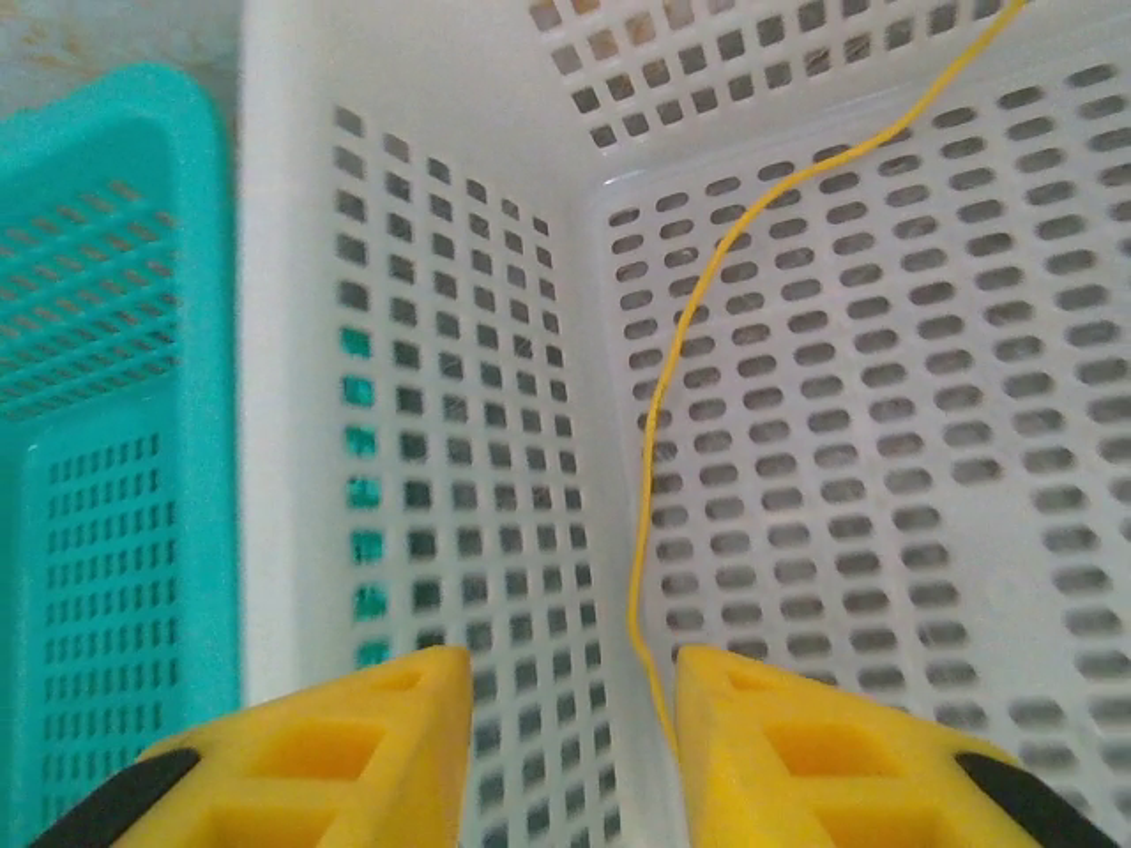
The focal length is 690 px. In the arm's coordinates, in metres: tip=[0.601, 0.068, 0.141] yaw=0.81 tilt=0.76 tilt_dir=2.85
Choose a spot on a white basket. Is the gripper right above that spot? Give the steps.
White basket: at (893, 486)
Where the gripper would land: (724, 622)
Offset right in the picture ≈ 0.044 m
Offset up in the picture ≈ 0.035 m
Picture right, in the arm's axes = (cos(yaw), sin(yaw)) = (cos(0.81), sin(0.81)) = (0.689, 0.724)
Picture up, in the arm's axes = (-sin(yaw), cos(yaw)) = (-0.724, 0.689)
Move = offset right · picture right + offset up · picture up = 0.044 · (0.689, 0.724) + 0.035 · (-0.724, 0.689) = (0.005, 0.056) m
Target = tip + move = (0.601, 0.068) + (0.005, 0.056) = (0.606, 0.124) m
Distance to move = √(0.005² + 0.056²) = 0.056 m
Lined up (within 0.02 m)? 0.056 ≥ 0.02, so no
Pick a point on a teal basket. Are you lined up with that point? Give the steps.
Teal basket: at (119, 654)
Where the gripper would land: (724, 622)
Offset right in the picture ≈ -0.238 m
Offset up in the picture ≈ -0.020 m
Picture right, in the arm's axes = (cos(yaw), sin(yaw)) = (cos(0.81), sin(0.81)) = (0.689, 0.724)
Picture up, in the arm's axes = (-sin(yaw), cos(yaw)) = (-0.724, 0.689)
Move = offset right · picture right + offset up · picture up = -0.238 · (0.689, 0.724) + (-0.020) · (-0.724, 0.689) = (-0.150, -0.186) m
Target = tip + move = (0.601, 0.068) + (-0.150, -0.186) = (0.451, -0.118) m
Distance to move = √((-0.150)² + (-0.186)²) = 0.239 m
Lined up (within 0.02 m)? 0.239 ≥ 0.02, so no
